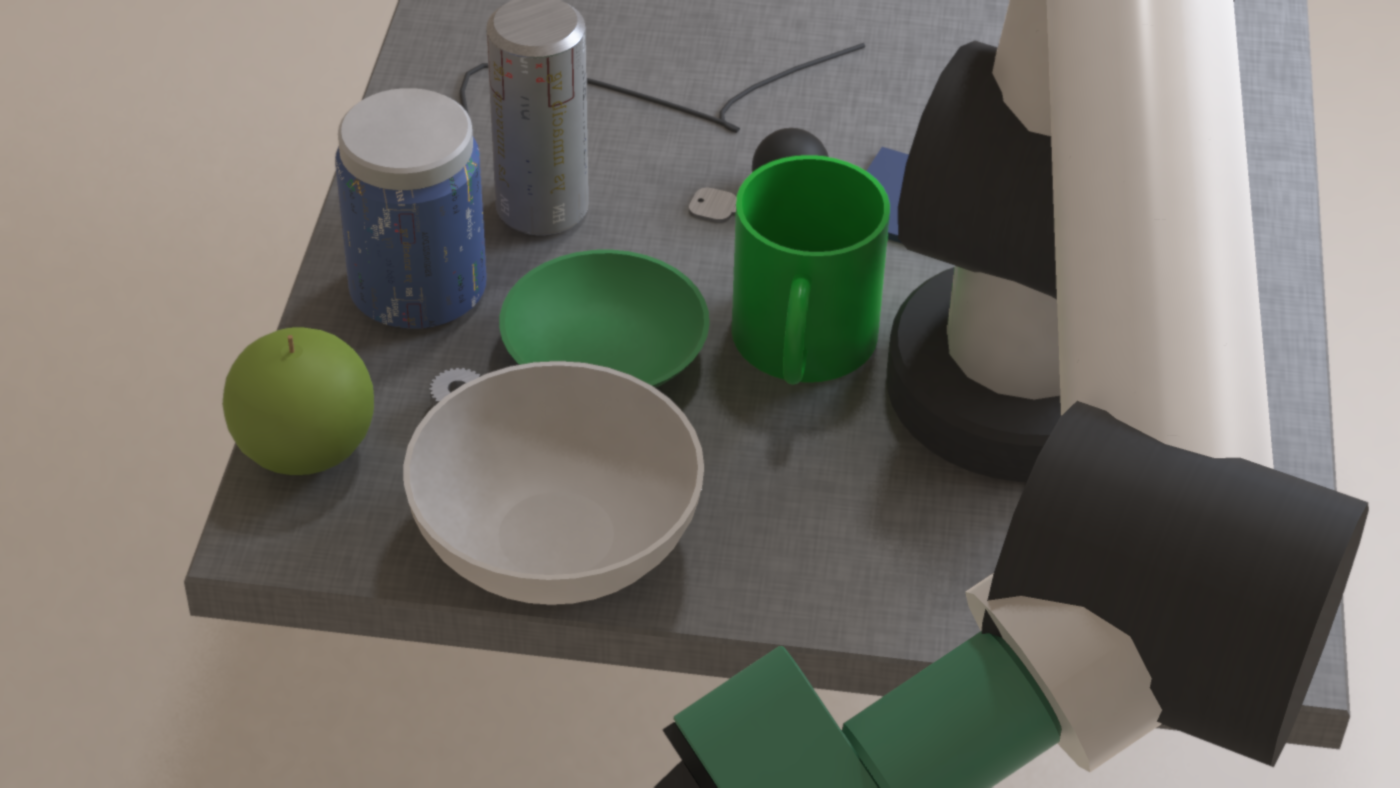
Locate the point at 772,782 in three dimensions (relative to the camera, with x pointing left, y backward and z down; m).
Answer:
(-0.028, -0.961, 0.148)

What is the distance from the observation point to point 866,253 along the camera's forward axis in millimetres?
1305

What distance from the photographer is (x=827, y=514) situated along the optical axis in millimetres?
1289

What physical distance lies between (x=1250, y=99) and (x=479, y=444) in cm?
55.0

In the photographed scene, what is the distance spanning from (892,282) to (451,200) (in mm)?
258

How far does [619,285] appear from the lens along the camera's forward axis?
139.1cm

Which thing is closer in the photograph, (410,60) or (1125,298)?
(1125,298)

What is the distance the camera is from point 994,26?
1584 mm

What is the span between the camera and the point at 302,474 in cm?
128.3

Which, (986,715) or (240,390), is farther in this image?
(240,390)

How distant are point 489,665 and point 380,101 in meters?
0.757

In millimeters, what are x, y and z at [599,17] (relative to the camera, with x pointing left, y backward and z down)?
(63, -1583, -236)

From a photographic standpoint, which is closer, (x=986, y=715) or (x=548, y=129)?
(x=986, y=715)

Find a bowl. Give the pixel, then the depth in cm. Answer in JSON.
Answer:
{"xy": [607, 314], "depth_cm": 138.5}

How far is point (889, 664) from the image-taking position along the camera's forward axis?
1224 mm

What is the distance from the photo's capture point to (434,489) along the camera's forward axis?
1260mm

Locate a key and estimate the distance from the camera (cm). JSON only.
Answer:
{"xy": [713, 205], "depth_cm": 145.3}

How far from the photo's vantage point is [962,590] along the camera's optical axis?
4.115ft

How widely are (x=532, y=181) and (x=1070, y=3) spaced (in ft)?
1.270
